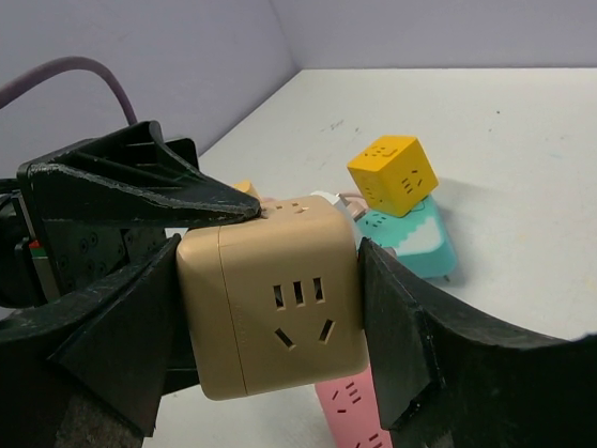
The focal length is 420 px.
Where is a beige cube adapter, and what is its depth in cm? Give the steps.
Pixel: (271, 289)
Opposite edges: (187, 313), (357, 279)
Apparent size = √((357 − 187)² + (313 − 279)²) = 173 px
Real size ≈ 5.4 cm
Distance = focal length × real size / apparent size = 420 × 5.4 / 173 = 13.1 cm
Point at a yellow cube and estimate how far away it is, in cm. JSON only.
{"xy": [392, 173], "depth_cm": 40.8}
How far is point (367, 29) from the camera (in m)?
0.748
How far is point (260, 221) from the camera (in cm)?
14.0
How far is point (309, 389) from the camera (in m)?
0.369
